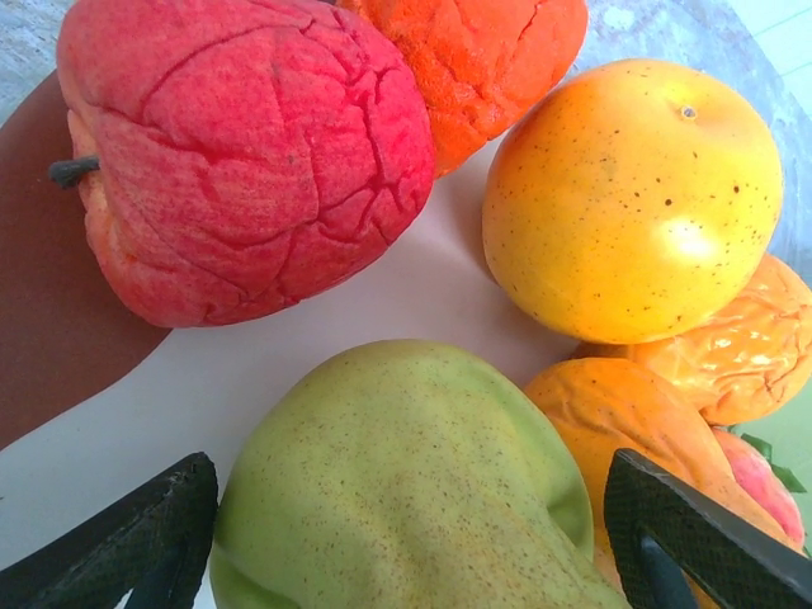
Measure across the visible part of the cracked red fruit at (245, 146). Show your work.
True size: about 5.9 cm
Endpoints: (89, 174), (426, 114)
Size in the image = sqrt((426 - 89)^2 + (174 - 114)^2) = 342 px
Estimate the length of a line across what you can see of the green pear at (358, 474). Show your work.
True size: about 5.9 cm
Endpoints: (231, 474), (580, 474)
Size in the image = 580 - 231 = 349 px
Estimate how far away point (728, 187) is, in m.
0.110
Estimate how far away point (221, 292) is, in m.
0.075
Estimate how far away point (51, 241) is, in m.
0.095
